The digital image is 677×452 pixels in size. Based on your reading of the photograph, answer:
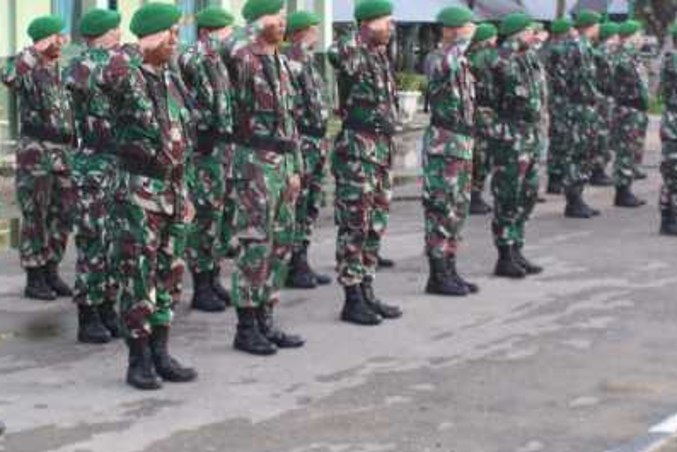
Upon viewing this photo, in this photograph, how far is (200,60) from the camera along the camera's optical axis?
8.16 meters

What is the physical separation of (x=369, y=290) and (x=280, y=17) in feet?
6.07

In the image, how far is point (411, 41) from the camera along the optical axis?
4333cm

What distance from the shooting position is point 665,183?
12.9 metres

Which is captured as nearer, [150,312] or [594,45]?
[150,312]

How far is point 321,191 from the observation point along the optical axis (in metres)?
11.2

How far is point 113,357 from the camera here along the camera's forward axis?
805 cm

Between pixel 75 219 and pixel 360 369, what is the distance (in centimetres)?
195

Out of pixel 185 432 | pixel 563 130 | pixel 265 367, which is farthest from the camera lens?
pixel 563 130

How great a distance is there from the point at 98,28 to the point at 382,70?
1687mm

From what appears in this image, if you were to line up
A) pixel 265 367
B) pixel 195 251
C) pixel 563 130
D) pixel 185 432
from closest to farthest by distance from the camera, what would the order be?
pixel 185 432, pixel 265 367, pixel 195 251, pixel 563 130

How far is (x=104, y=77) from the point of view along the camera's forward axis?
7.23 meters

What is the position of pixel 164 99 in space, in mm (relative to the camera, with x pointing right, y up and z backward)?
(-810, 587, -7241)

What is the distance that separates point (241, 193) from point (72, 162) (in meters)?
1.50

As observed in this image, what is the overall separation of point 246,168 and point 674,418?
2.50 meters

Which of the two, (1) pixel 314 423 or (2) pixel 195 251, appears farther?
(2) pixel 195 251

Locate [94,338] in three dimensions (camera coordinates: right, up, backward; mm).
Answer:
(-1314, -606, -8423)

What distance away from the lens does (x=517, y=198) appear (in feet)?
35.0

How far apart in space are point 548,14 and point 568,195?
36.5 m

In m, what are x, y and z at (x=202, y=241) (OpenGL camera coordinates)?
(-0.84, -0.09, -9.59)

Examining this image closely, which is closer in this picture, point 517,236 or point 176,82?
point 176,82

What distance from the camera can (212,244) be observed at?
9637 mm

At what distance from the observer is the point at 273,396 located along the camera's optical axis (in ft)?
23.7
